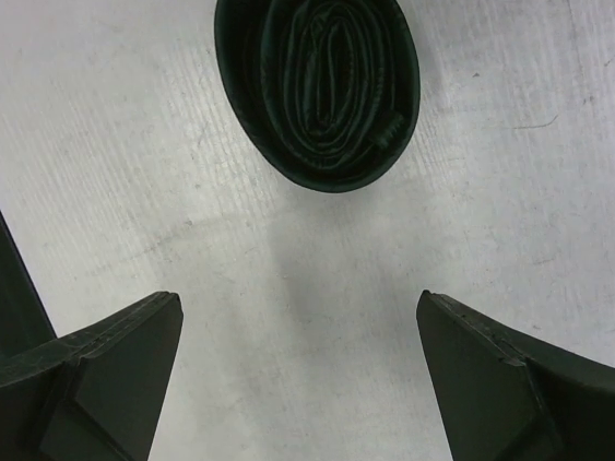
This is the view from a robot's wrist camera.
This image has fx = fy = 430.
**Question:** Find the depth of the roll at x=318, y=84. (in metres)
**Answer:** About 0.171 metres.

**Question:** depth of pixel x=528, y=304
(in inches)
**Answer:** Somewhere near 8.9 inches.

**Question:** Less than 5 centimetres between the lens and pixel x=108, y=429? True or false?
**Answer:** False.

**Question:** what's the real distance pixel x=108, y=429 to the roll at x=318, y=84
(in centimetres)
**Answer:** It's about 13.7 centimetres.

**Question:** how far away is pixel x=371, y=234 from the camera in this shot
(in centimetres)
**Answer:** About 22.7 centimetres from the camera.

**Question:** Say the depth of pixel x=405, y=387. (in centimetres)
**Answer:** Its depth is about 24.1 centimetres.

